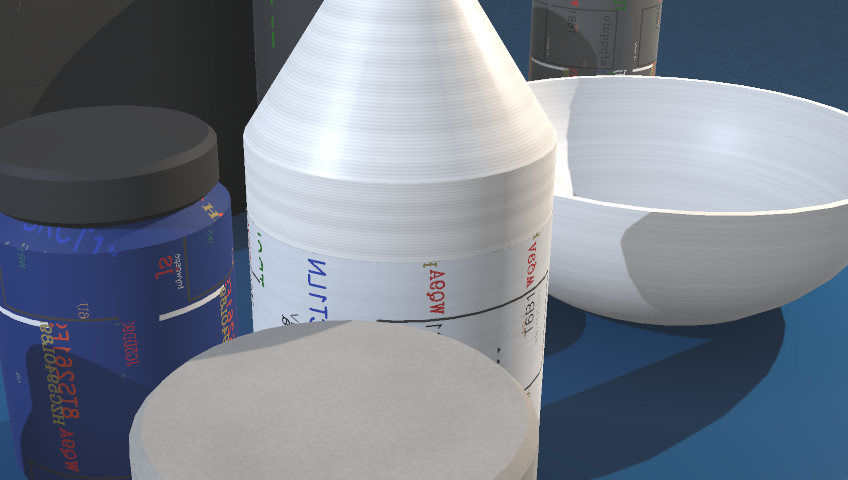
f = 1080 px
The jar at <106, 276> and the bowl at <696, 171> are 0.303 meters apart.
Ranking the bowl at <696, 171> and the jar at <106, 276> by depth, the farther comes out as the bowl.
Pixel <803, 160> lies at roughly 0.460 meters from the camera.
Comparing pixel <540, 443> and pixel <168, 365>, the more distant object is pixel <540, 443>.
